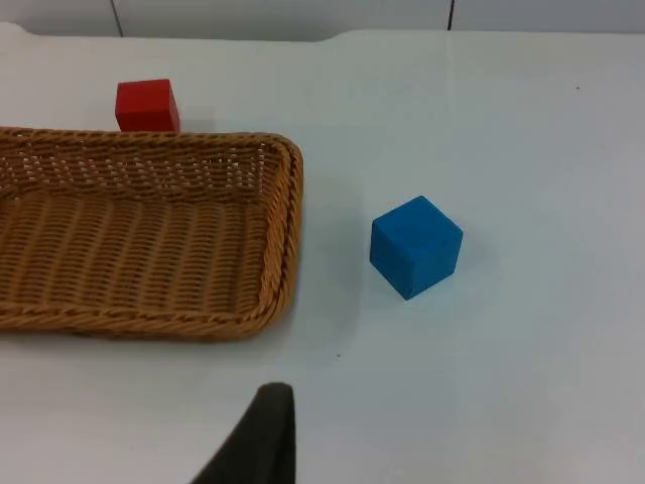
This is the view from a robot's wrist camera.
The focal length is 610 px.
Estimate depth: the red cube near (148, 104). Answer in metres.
The red cube near (148, 104) sits 0.57 m from the camera.
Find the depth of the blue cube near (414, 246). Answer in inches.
The blue cube near (414, 246) lies at roughly 18 in from the camera.
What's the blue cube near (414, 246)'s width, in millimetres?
To grasp the blue cube near (414, 246), the gripper must open about 69 mm.
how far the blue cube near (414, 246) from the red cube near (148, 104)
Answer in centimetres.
Measured in 3D, the distance from the blue cube near (414, 246) to the red cube near (148, 104) is 29 cm.
